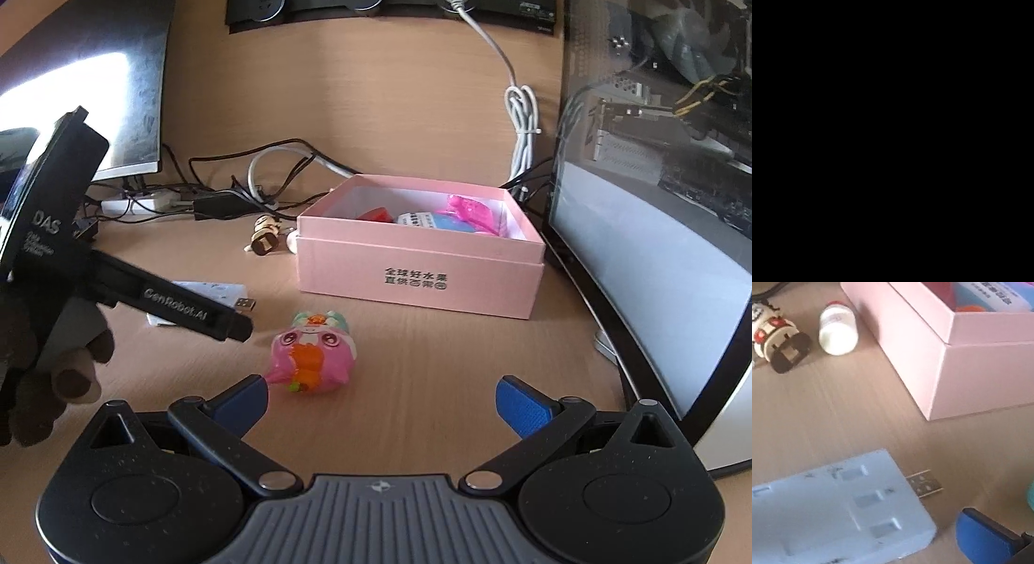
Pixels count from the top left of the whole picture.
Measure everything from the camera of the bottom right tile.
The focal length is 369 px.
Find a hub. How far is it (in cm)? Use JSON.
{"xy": [828, 524], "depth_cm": 14.1}
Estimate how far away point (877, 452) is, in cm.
16.7
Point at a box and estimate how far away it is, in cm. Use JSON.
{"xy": [1008, 357], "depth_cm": 18.8}
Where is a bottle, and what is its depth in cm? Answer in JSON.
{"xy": [837, 328], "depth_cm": 24.1}
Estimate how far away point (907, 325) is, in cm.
21.4
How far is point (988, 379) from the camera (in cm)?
19.6
